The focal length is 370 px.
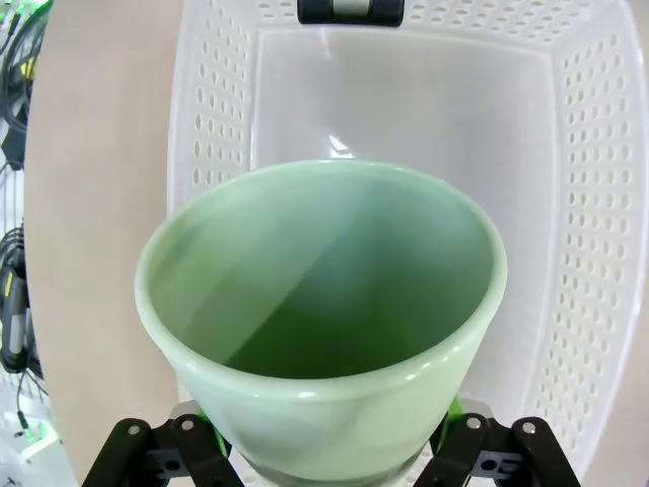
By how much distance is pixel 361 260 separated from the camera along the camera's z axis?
139mm

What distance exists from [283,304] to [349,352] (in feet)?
0.13

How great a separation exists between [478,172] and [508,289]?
2.80 inches

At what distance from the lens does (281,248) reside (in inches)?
5.39

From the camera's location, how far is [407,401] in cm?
6.7

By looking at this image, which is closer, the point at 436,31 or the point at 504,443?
the point at 504,443

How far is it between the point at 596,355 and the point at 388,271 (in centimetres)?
12.9

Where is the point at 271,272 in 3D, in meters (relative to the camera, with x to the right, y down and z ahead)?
(-0.021, 0.006, 0.139)

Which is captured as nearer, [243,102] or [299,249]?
[299,249]

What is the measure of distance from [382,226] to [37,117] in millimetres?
296

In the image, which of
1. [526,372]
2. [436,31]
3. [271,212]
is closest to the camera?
[271,212]

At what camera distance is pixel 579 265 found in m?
0.18

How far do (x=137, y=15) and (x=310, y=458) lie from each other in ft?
0.95

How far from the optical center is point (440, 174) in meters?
0.20

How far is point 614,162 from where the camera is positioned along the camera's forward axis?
5.39 inches

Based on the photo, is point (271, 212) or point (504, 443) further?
point (271, 212)

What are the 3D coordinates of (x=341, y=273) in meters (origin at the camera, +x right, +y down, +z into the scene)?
(0.006, 0.007, 0.144)

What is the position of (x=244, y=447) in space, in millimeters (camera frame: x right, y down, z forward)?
(-21, 50, 86)

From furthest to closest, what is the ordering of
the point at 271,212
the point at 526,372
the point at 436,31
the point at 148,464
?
the point at 526,372
the point at 436,31
the point at 271,212
the point at 148,464

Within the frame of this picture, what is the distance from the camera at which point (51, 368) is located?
0.25 metres

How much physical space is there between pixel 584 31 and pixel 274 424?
21.6cm

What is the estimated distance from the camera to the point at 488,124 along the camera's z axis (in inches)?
7.49

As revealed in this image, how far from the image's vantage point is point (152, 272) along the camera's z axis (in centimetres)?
9.0
